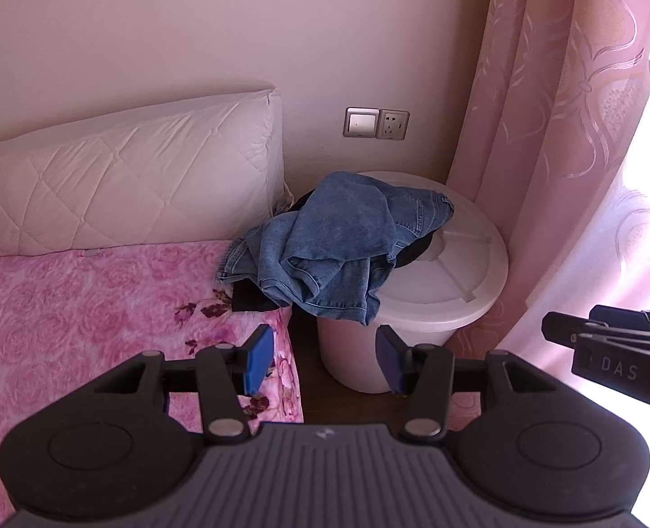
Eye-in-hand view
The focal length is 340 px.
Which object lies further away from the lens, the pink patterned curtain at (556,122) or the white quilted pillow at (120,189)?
the white quilted pillow

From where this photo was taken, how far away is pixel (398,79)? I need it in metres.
0.750 metres

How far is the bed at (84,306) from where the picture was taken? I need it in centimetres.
56.8 centimetres

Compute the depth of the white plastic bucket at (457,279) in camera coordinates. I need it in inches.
26.6 inches

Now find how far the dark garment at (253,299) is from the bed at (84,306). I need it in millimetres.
376 millimetres

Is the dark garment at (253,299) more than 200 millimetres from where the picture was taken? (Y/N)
Y

